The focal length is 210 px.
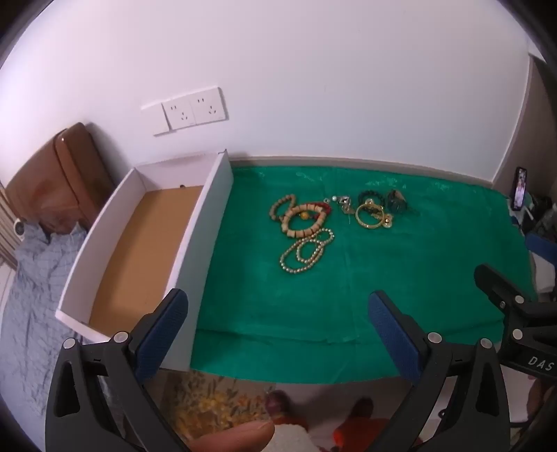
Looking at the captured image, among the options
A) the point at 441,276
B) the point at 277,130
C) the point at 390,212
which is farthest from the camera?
the point at 277,130

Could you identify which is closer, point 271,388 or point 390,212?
point 390,212

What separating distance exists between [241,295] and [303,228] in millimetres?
188

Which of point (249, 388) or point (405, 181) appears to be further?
point (249, 388)

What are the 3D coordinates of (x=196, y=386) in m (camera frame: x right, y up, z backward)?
(-0.407, -0.805, -0.829)

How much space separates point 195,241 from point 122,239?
306 millimetres

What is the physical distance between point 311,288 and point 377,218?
22.4 centimetres

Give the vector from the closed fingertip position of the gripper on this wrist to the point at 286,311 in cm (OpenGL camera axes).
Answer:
(1.8, -10.3, -21.3)

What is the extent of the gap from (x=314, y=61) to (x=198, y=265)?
0.470m

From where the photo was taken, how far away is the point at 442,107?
13.74 inches

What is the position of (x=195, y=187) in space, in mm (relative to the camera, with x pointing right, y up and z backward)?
(-224, 117, -565)

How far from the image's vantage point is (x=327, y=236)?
0.429 m

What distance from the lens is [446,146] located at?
1.398 feet

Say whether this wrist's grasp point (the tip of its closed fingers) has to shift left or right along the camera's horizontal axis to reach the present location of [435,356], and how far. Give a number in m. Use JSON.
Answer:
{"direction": "right", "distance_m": 0.056}

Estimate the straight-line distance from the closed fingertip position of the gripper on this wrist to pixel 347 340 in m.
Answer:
0.249

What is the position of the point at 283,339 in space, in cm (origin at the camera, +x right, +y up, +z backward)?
(1.2, -17.6, -31.3)

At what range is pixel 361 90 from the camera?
37.9cm

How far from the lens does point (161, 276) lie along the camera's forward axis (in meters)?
0.401

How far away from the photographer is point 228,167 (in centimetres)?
51.4

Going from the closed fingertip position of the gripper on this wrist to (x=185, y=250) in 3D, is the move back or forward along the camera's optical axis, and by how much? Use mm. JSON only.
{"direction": "forward", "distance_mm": 188}

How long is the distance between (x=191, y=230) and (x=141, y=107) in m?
0.419

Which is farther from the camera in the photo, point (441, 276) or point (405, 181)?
point (405, 181)

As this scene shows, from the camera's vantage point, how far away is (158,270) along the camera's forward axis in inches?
16.16

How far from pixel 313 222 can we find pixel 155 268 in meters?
0.360

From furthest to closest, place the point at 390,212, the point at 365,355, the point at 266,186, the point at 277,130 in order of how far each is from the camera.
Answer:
the point at 266,186
the point at 277,130
the point at 390,212
the point at 365,355

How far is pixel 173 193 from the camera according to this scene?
22.17 inches

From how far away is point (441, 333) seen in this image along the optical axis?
27.0cm
